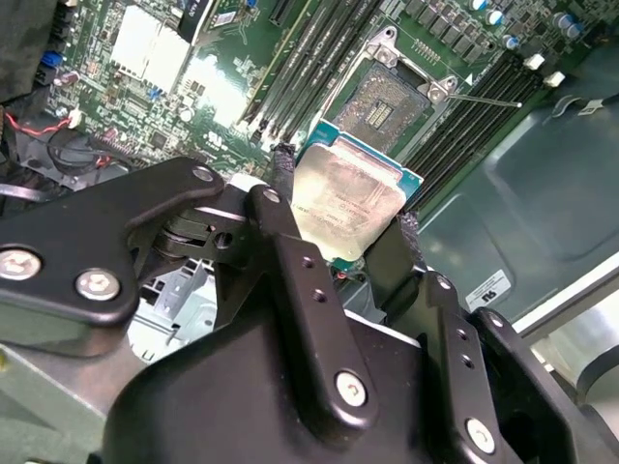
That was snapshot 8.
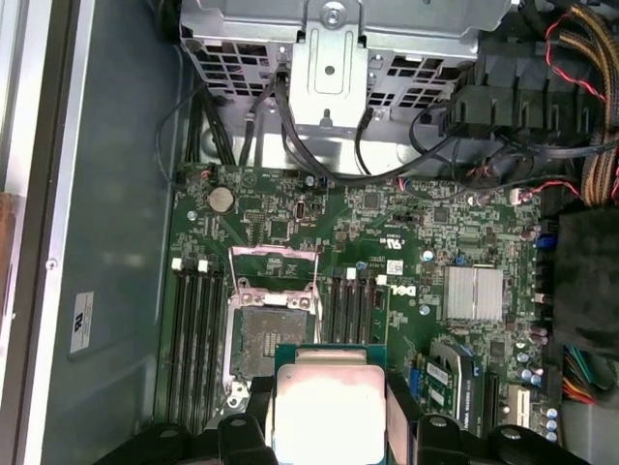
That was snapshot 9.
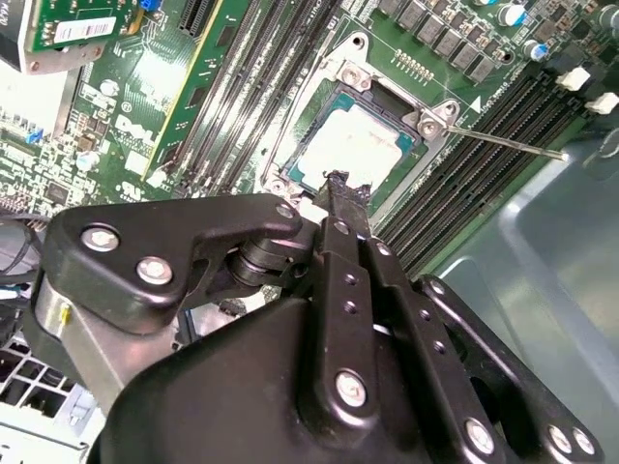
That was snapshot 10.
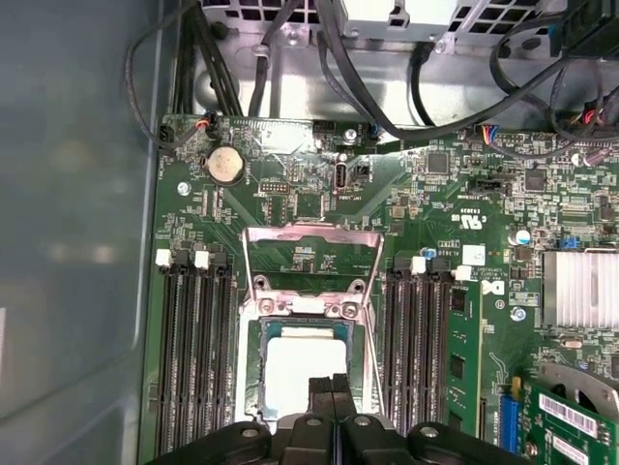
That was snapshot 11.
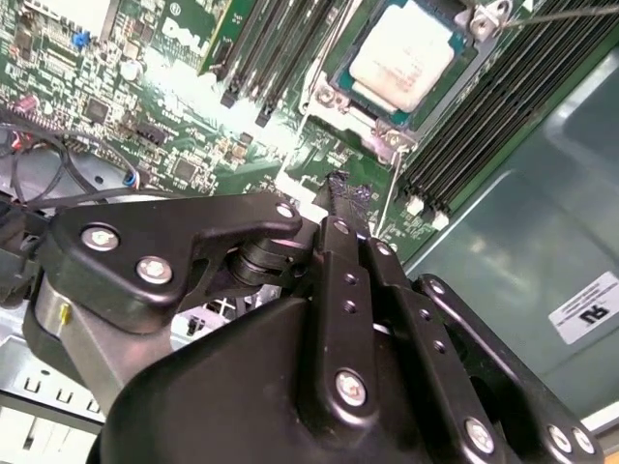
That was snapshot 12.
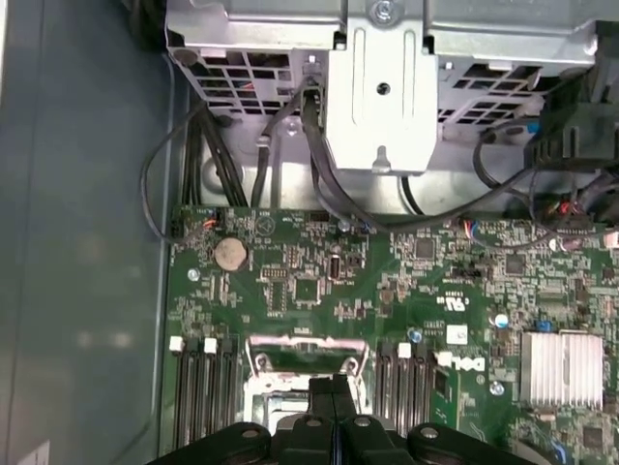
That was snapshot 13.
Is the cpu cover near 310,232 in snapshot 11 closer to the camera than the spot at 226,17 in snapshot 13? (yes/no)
no
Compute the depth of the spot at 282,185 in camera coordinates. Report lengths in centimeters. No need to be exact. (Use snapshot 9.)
32 cm
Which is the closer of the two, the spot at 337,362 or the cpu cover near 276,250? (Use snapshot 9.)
the spot at 337,362
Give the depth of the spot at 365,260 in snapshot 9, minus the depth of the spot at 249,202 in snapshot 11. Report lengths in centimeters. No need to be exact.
9 cm
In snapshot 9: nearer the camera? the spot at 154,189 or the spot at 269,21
the spot at 269,21
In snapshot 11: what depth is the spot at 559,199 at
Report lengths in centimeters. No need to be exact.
22 cm
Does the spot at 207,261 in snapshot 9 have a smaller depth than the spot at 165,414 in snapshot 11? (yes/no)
no
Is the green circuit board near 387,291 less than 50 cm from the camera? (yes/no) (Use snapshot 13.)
yes
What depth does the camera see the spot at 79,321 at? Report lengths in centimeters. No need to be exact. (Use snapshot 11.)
15 cm
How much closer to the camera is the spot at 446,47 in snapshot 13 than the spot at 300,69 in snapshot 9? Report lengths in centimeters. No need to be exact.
7 cm
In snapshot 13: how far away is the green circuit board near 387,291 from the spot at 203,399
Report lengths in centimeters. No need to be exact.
13 cm
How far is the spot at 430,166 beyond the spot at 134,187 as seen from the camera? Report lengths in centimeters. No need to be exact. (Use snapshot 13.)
6 cm
